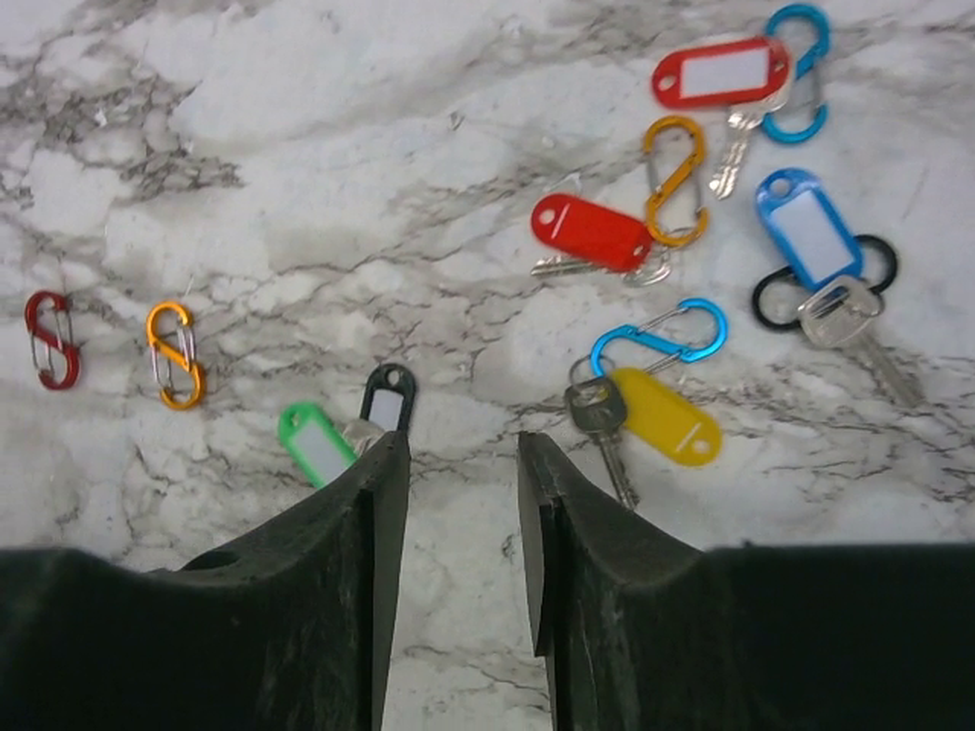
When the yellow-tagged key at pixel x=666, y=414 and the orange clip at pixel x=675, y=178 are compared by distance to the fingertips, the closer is the yellow-tagged key.
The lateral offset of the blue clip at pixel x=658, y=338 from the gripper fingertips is 71 millimetres to the right.
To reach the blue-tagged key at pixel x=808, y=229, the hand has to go right.
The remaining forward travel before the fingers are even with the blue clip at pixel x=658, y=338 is 70 millimetres.
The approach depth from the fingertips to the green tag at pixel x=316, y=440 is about 58 millimetres.
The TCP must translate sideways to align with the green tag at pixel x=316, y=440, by 66 millimetres to the left.
